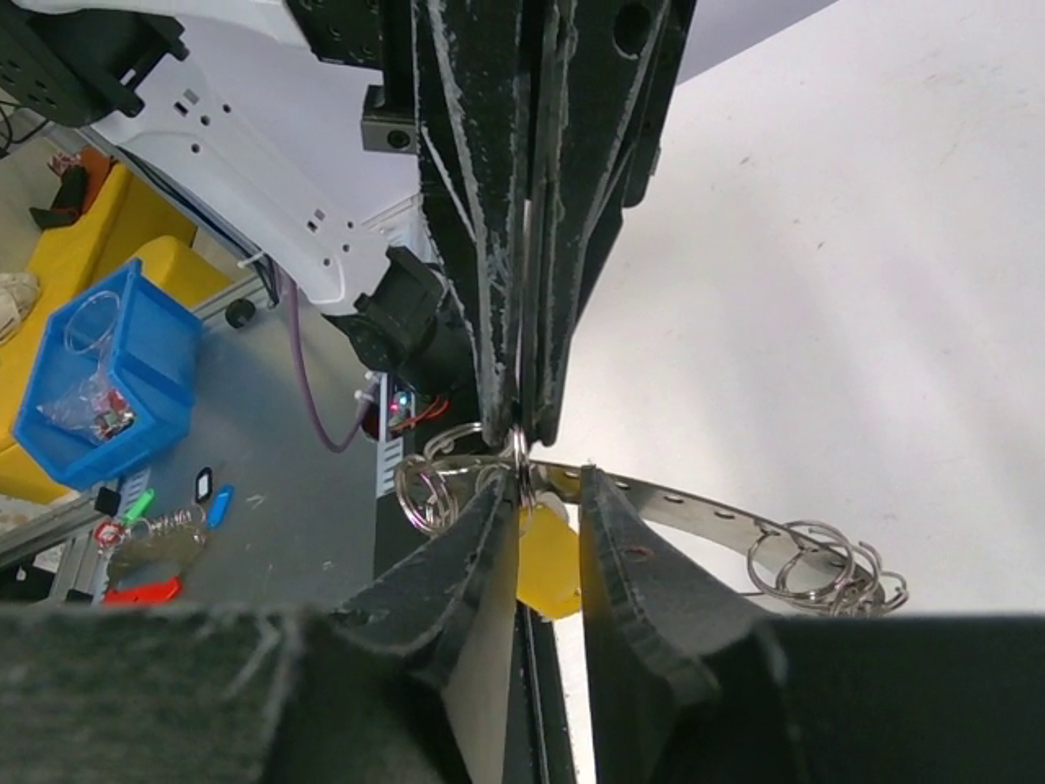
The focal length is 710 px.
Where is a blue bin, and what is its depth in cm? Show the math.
Position in the image: (157, 330)
Opposite edges: (33, 457), (185, 309)
Size in pixels = sqrt((185 - 33)^2 + (457 - 309)^2) = 212 px
Real size: about 24.5 cm
Depth = focal length * real size / size in pixels = 710 * 24.5 / 212 = 82.1 cm
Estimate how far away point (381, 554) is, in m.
0.592
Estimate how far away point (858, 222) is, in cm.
54.4
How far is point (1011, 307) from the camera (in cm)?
45.4
